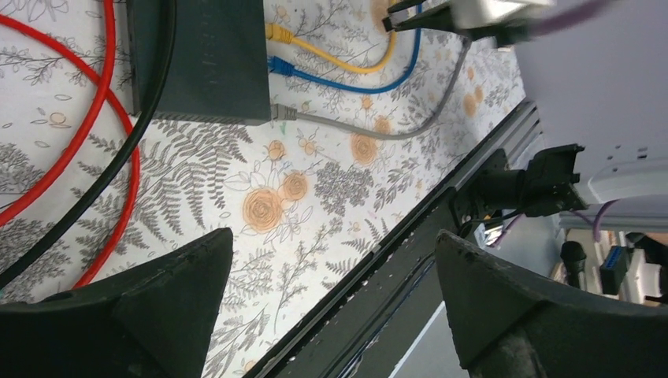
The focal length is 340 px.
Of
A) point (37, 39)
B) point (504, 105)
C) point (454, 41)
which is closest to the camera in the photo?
point (37, 39)

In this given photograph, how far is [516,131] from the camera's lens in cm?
66.2

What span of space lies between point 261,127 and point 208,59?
0.074m

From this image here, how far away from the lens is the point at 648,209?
68.5 centimetres

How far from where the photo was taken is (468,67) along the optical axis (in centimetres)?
55.5

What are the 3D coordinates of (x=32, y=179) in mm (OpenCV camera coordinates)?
(-188, -8, 208)

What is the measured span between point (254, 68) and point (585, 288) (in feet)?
2.840

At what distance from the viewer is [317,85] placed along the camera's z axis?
354 mm

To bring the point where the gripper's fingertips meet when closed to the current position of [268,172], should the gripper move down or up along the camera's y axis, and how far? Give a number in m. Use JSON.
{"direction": "up", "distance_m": 0.037}

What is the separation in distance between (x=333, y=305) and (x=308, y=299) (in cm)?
3.6

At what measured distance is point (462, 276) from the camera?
0.116 metres

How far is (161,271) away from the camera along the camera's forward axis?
0.305ft

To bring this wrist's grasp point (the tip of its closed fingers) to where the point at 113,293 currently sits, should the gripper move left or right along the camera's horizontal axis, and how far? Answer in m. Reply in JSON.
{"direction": "left", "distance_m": 0.048}

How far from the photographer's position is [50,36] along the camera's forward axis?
21.6 centimetres

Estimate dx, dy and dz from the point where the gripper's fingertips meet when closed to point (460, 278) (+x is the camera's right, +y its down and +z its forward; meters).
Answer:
(0.046, 0.011, -0.032)

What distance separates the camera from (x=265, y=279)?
30.8 cm

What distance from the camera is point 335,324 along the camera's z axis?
35.8 cm

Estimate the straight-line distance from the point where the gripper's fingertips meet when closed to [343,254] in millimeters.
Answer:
225

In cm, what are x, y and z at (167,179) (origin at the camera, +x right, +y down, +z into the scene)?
(-12.9, -1.0, 25.8)

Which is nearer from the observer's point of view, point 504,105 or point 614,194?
point 614,194

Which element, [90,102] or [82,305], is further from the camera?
[90,102]

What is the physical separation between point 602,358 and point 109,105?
286mm

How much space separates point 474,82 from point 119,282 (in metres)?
0.598

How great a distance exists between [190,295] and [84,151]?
180mm

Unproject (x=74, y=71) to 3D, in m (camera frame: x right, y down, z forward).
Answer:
(-0.174, -0.081, 0.223)

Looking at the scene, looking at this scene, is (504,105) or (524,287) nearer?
(524,287)

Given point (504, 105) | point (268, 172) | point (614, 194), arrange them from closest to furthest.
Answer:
point (268, 172), point (614, 194), point (504, 105)
